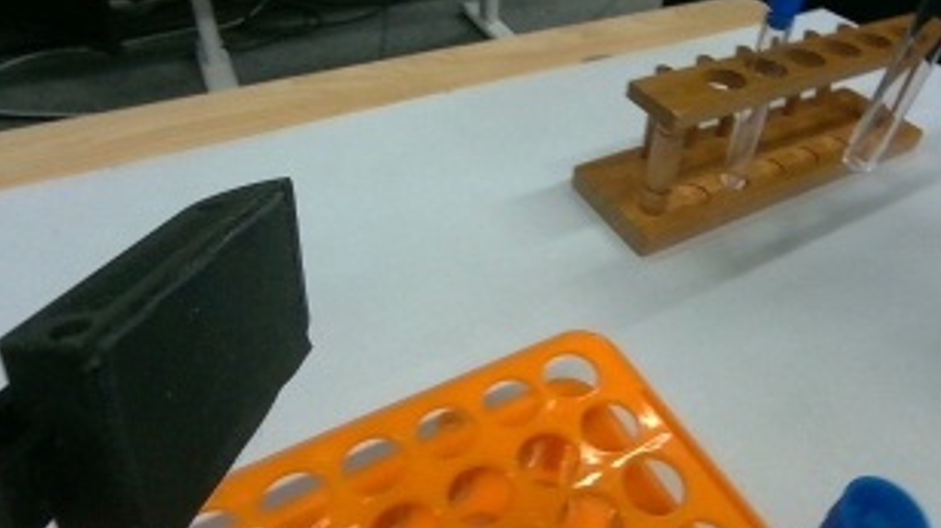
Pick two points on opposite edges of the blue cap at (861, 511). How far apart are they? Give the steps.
Actual size ≈ 1.7 cm
Opposite edges: (829, 511), (921, 511)
Apparent size = 921 − 829 = 92 px
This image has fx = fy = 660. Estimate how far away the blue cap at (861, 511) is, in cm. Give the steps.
Distance from the camera = focal length × actual size / apparent size = 660 × 1.7 / 92 = 12.2 cm
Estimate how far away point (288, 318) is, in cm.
8.2
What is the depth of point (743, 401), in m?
0.277
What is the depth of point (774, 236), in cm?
36.4
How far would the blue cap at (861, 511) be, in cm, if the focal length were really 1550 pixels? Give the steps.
Distance from the camera = focal length × actual size / apparent size = 1550 × 1.7 / 92 = 28.6 cm
